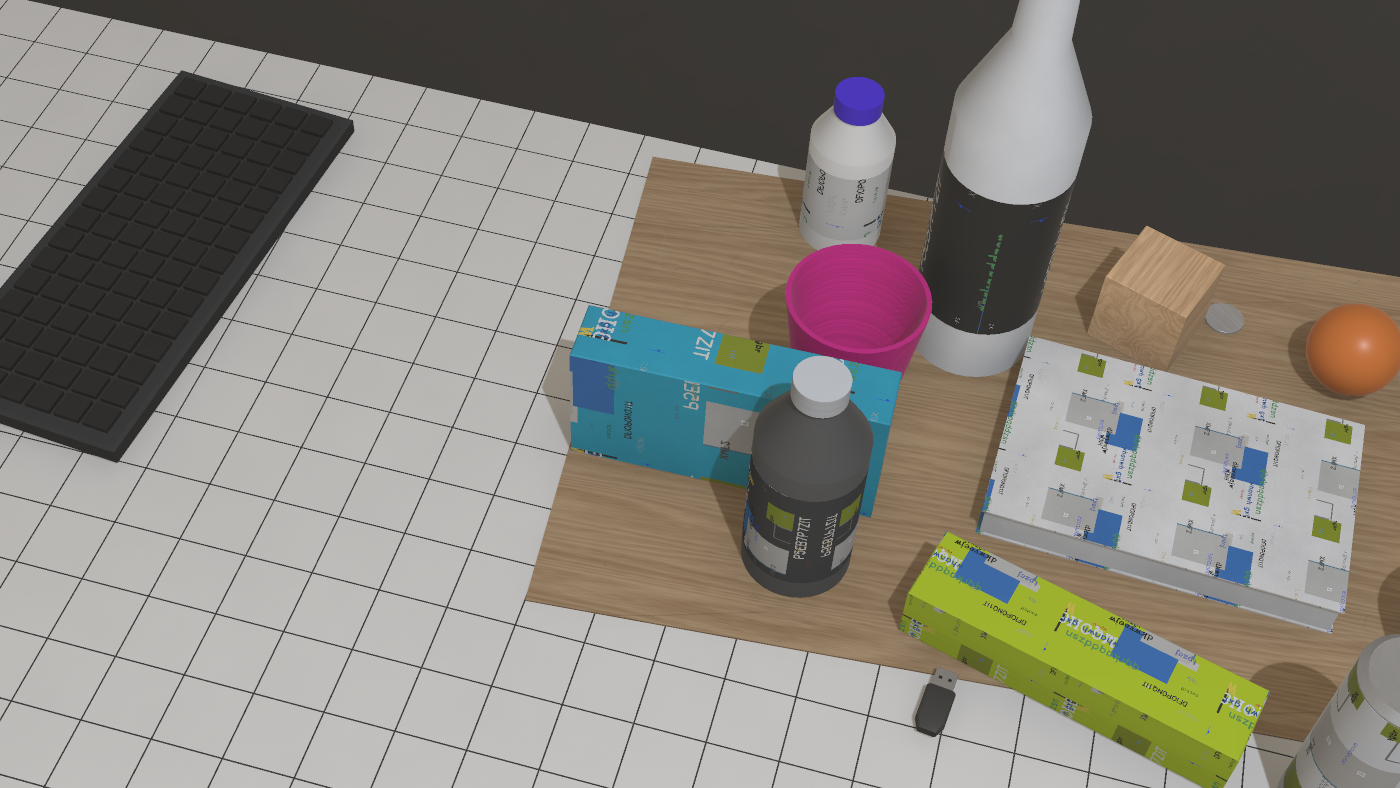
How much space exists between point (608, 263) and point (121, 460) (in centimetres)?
32.3

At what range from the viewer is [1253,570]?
0.999 m

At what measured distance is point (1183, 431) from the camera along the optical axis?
105.9cm

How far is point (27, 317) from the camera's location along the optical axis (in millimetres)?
1082

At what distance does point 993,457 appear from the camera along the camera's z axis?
3.506ft

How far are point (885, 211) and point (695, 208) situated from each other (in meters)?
0.126

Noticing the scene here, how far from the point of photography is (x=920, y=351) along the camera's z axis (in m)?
1.115

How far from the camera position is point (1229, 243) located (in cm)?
160.0

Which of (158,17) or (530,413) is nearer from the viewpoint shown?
(530,413)

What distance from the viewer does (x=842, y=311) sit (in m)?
1.083

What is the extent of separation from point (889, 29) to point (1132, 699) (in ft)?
2.483

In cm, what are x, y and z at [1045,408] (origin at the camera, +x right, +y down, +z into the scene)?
(20.5, 0.9, 106.5)

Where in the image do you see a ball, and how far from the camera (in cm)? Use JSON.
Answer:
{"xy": [1354, 349], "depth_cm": 107.0}

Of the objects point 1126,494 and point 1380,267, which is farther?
point 1380,267

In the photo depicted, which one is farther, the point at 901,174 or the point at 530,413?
the point at 901,174

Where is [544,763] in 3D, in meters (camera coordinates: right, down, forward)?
(-0.081, 0.192, 0.932)

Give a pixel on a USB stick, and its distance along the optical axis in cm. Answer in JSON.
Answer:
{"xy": [936, 703], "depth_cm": 95.4}

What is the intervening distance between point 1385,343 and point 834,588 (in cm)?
36.7

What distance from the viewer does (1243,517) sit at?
3.351ft
